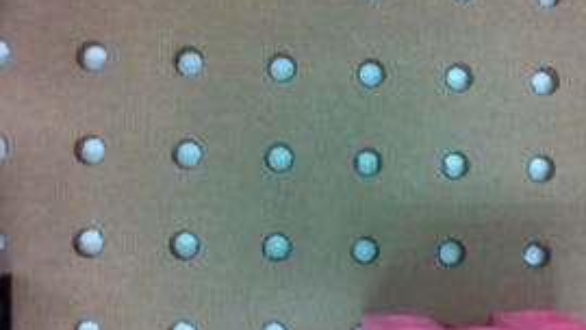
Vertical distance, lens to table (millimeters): 188
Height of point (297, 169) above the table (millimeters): 0
